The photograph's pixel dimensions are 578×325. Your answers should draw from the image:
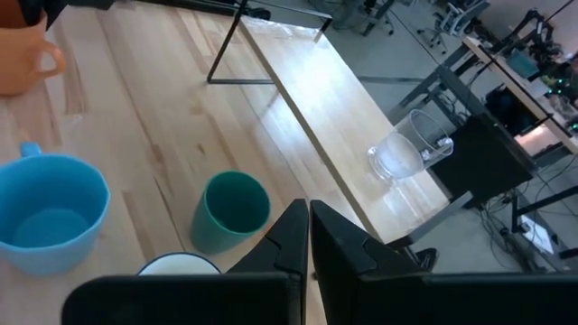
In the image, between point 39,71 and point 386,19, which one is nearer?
point 39,71

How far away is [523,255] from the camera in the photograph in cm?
263.1

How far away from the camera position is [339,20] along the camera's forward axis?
3319 millimetres

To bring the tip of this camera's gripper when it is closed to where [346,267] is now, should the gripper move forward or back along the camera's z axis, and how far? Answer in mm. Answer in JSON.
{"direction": "back", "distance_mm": 41}

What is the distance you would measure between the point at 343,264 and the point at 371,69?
11.107 ft

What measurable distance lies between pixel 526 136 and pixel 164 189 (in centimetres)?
337.0

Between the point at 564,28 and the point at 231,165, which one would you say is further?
the point at 564,28

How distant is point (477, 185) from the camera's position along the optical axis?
244.0 cm

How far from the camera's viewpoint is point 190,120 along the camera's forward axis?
48.6 centimetres

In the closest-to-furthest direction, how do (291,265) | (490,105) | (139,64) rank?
(291,265), (139,64), (490,105)

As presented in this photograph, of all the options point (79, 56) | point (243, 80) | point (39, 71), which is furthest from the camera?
point (243, 80)

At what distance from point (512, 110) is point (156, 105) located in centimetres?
334.5

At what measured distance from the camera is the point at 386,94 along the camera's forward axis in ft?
9.952

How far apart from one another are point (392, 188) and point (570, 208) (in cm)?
428.4

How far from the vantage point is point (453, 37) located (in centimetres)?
477.8

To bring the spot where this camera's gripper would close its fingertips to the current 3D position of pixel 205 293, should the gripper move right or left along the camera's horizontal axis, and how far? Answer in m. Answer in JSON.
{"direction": "left", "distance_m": 0.020}

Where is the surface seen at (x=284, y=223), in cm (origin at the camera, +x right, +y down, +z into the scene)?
(-0.1, 1.8, 8.4)

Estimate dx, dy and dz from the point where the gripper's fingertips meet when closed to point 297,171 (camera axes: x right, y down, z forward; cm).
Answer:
(0.8, 0.3, 43.9)

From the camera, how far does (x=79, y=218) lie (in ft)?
1.038

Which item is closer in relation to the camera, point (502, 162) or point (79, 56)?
point (79, 56)

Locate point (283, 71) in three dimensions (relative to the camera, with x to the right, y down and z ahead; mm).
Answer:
(-7, -131, 434)

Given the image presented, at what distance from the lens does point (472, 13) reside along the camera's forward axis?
180.08 inches

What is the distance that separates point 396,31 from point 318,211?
195.54 inches

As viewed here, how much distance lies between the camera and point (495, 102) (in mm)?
2938

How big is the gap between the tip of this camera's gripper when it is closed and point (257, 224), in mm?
244

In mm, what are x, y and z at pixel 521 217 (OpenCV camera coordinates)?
(2245, 544, 2791)

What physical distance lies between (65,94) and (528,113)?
11.243 feet
